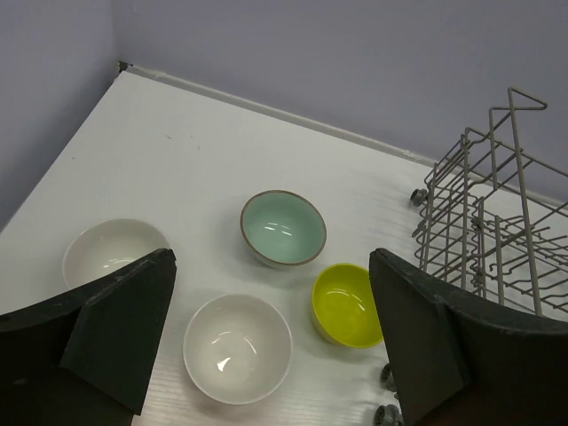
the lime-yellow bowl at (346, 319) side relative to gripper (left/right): right
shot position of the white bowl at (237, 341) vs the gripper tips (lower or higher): lower
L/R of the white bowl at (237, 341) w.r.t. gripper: left
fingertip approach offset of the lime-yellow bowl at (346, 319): 11 cm
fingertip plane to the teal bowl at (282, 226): 23 cm
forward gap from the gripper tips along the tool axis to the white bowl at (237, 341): 7 cm
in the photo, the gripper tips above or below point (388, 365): above
